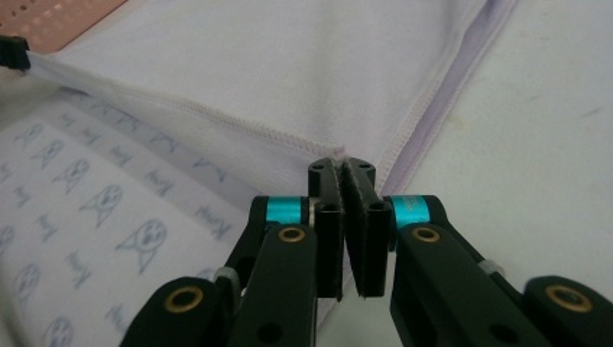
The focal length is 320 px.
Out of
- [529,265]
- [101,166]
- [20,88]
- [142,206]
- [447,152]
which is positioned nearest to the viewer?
[529,265]

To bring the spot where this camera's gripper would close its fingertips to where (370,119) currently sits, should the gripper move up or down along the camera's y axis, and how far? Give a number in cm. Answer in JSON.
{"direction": "up", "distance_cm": 3.5}

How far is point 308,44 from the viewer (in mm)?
232

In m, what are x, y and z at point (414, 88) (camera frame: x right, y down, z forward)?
(0.061, -0.048, 0.177)

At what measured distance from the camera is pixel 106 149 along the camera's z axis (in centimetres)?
23.5

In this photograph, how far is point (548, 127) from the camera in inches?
5.51

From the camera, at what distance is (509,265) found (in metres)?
0.114

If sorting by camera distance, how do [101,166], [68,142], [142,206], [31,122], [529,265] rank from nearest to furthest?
1. [529,265]
2. [142,206]
3. [101,166]
4. [68,142]
5. [31,122]

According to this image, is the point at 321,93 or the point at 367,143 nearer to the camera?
the point at 367,143

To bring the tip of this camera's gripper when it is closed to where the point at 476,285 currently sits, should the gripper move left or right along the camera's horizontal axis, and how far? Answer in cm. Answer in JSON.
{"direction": "right", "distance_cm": 2.1}

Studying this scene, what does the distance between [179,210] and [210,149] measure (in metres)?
0.040

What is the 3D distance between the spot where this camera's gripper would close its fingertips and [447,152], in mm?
70

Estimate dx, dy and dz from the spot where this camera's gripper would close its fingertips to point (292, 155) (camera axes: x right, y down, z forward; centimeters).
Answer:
(-1.4, -1.4, 1.4)

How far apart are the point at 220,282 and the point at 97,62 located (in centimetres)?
37.3

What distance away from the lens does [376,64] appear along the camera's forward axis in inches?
7.78

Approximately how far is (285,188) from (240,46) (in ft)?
0.576

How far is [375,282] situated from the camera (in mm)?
78

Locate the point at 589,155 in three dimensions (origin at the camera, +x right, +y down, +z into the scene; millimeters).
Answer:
(116, -7, 128)

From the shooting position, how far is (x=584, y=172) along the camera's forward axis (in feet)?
0.409

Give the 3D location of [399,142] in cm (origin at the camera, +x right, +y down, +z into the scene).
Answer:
(4.6, -1.5, 15.4)

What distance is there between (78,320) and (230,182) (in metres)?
0.100

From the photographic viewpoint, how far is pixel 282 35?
0.252 meters

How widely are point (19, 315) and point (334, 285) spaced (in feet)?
0.616

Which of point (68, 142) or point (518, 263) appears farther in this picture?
point (68, 142)

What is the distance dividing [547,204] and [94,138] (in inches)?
11.66

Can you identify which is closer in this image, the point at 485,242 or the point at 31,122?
the point at 485,242

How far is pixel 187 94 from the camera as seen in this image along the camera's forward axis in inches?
9.71
